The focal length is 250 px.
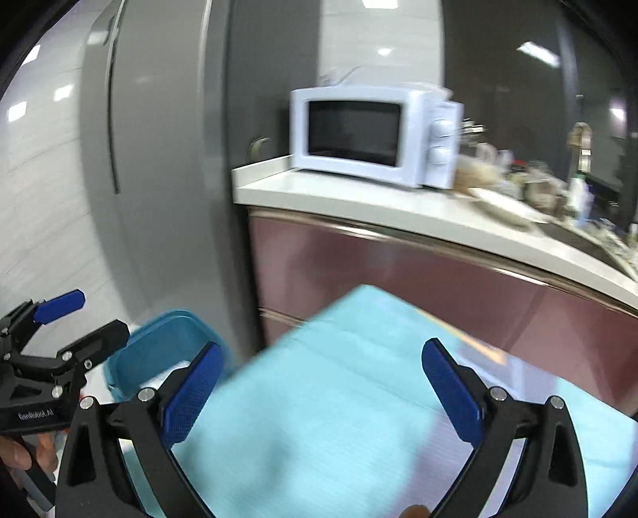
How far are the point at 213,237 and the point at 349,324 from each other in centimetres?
40.0

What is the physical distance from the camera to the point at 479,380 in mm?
72

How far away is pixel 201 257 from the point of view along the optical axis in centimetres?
57.4

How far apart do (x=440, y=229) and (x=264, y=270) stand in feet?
1.466

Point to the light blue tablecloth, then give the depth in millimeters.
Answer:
(339, 418), 201 millimeters

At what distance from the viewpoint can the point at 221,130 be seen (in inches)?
17.41

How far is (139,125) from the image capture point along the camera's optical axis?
420 mm

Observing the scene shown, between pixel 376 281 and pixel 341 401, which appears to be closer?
pixel 341 401

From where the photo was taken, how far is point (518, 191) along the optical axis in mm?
710

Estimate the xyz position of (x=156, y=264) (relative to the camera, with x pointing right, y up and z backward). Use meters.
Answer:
(-0.546, 0.039, -0.684)

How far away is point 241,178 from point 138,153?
0.336m

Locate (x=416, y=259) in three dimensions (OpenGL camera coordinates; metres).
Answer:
(0.194, 0.034, -0.469)

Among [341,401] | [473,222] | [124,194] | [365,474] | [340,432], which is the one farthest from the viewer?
[124,194]

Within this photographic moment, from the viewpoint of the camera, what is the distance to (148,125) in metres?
0.413

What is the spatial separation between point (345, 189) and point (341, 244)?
0.134m

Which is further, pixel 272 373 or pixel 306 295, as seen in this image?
pixel 306 295

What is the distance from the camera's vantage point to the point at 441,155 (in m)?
0.508

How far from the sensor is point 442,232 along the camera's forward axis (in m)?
0.420
